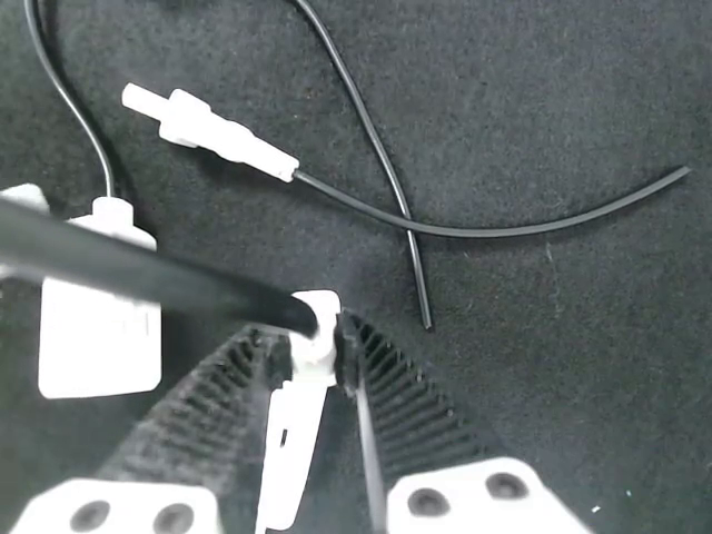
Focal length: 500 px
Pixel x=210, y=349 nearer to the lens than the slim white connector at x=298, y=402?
No.

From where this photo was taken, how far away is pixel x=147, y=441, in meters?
0.09 meters.

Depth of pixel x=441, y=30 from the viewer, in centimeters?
16 centimeters.

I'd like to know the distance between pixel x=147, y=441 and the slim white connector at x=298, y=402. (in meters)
0.06 meters.

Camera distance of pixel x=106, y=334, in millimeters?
138 millimeters.

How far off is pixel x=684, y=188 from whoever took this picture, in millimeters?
158 millimeters.

